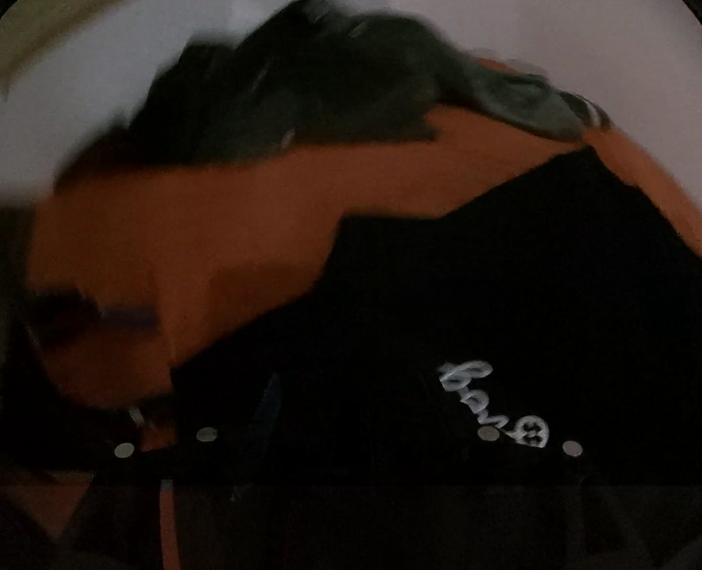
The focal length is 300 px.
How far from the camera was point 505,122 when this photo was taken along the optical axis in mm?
365

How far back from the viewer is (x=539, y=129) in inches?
14.02

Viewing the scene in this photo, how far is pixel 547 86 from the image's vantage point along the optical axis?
1.269 feet

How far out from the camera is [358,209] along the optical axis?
26.0 cm

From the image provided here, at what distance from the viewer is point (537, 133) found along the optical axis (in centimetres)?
35.6

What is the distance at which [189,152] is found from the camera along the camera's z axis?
28.3 centimetres

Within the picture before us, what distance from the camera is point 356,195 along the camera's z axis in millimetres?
268

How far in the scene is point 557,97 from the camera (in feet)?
1.232
